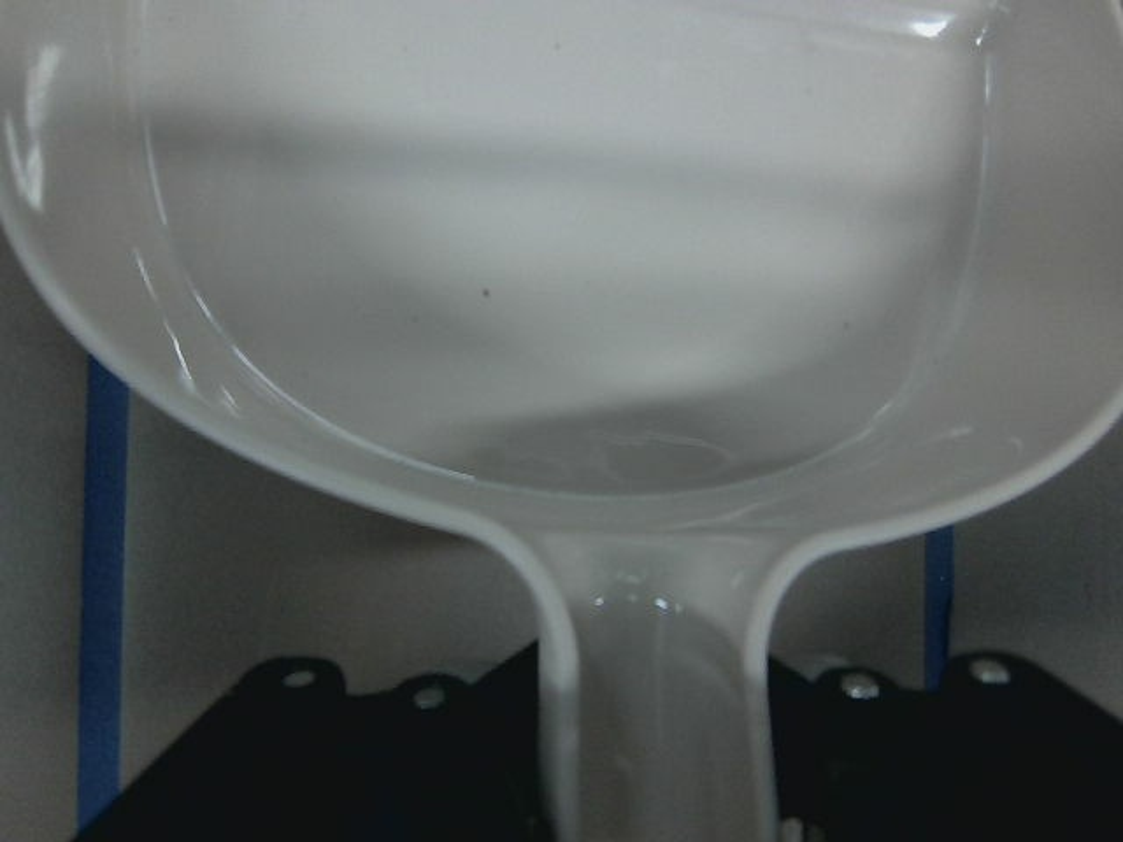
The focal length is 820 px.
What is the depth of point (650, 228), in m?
0.209
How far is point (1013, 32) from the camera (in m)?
0.218
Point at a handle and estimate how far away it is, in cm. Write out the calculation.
Pixel: (657, 621)
Endpoints: (543, 688), (765, 688)
Apparent span = 765 - 543 = 222 px
Physical span ≈ 2.9 cm
Distance from the camera = focal length * physical span / apparent span = 820 * 2.9 / 222 = 10.7 cm
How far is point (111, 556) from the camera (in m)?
0.210
